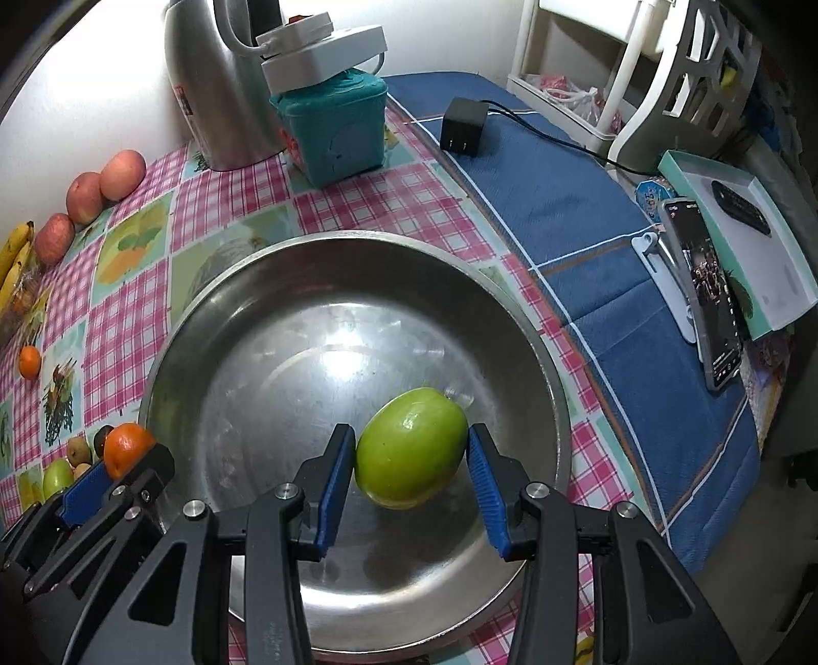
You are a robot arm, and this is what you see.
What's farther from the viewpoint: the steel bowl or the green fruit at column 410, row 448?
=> steel bowl
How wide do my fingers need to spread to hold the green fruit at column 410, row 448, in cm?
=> 4.7
